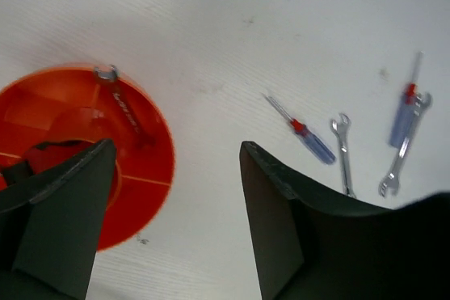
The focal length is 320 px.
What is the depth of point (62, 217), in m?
0.091
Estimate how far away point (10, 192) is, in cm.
8.5
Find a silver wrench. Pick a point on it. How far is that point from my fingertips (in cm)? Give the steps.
Where the fingertips would meet: pixel (176, 146), depth ≈ 14.9 cm
Silver wrench: pixel (389, 182), depth ≈ 43.2 cm
Ahead = object depth - fingertip depth = 43.2 - 14.9 = 28.3 cm
Right of the fingertips ≈ 28.4 cm
Down from the fingertips ≈ 8.2 cm
Distance = √(ahead² + right² + down²) = √(28.3² + 28.4² + 8.2²) = 40.9 cm
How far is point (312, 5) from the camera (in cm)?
34.8
